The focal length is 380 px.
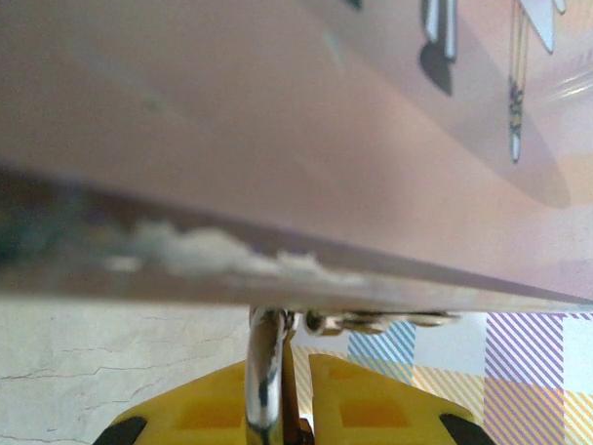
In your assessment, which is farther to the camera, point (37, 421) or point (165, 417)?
point (37, 421)

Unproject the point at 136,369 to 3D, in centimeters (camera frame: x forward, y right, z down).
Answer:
(19.5, -8.4, 7.7)

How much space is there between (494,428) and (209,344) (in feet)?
1.318

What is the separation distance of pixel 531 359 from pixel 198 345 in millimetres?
436

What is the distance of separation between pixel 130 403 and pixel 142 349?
27 millimetres

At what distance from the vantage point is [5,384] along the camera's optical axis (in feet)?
0.414

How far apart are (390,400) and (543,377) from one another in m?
0.527

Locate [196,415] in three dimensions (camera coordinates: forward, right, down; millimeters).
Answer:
(65, -17, 33)

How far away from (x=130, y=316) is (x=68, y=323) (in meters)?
0.039

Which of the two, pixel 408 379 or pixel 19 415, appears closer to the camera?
pixel 19 415

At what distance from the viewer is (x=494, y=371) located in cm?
48.9

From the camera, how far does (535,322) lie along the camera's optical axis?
495mm

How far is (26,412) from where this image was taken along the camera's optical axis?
13.5 centimetres

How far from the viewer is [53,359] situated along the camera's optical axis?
14.4cm

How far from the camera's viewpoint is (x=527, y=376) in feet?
1.577

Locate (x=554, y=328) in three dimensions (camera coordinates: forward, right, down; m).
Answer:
(0.488, 0.327, 0.134)

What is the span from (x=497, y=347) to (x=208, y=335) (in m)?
0.401

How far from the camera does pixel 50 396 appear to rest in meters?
0.144

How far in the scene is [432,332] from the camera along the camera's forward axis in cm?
51.7

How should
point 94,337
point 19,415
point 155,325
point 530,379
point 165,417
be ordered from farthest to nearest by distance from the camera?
1. point 530,379
2. point 155,325
3. point 94,337
4. point 19,415
5. point 165,417

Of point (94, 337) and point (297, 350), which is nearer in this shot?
point (94, 337)

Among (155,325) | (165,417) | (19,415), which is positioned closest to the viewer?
(165,417)

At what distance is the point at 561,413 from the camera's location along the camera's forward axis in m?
0.463
